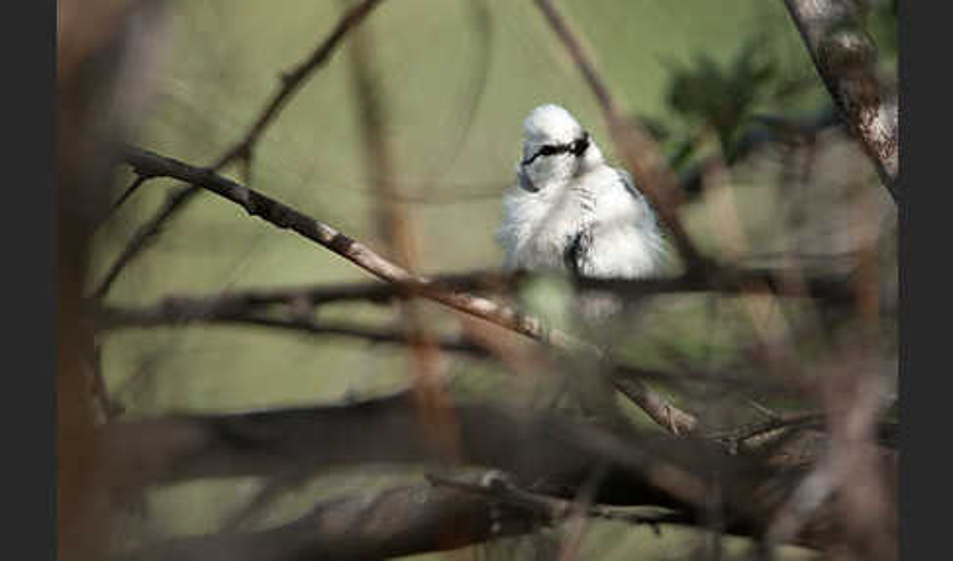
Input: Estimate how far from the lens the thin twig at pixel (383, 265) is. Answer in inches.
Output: 25.8 inches
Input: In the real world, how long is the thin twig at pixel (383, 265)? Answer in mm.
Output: 220 millimeters
